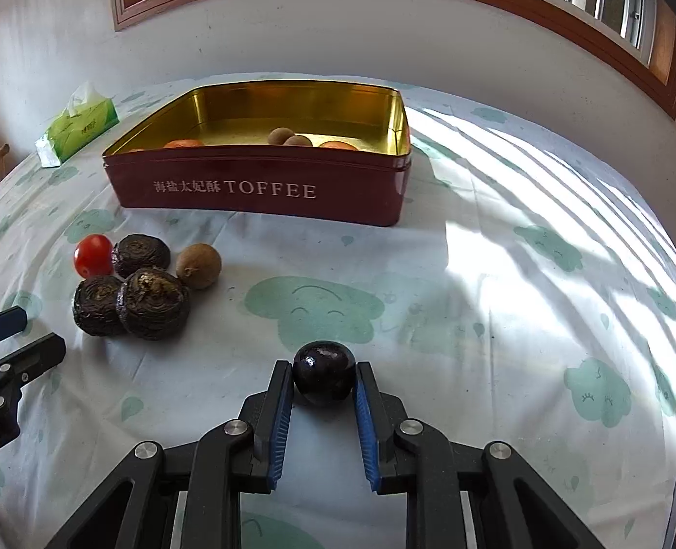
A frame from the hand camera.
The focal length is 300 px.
the toffee tin located at x=256, y=193 depth (from camera): 0.185 m
the dark plum located at x=324, y=373 / the toffee tin located at x=256, y=193 distance: 0.129 m
the dark plum located at x=324, y=373 depth value: 0.105 m
depth to pixel x=359, y=501: 0.092 m
measured depth of pixel x=334, y=379: 0.105 m
pixel x=238, y=283 camera distance: 0.158 m
